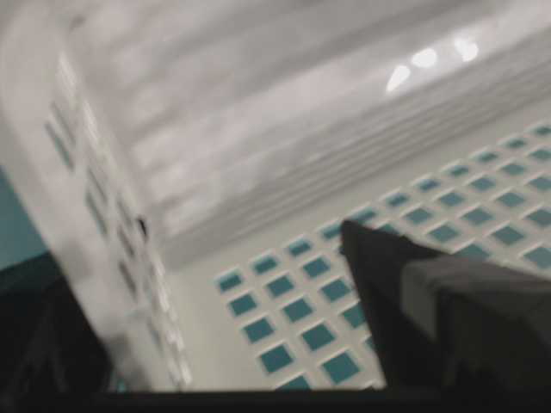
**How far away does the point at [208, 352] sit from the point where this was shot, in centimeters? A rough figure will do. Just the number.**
19

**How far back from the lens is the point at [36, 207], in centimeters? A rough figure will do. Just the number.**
8

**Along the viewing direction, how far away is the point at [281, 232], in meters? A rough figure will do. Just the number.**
0.23

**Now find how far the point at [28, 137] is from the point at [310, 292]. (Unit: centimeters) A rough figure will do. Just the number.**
14

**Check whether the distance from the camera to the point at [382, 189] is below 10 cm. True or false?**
false

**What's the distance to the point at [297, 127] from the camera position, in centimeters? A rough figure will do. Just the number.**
23

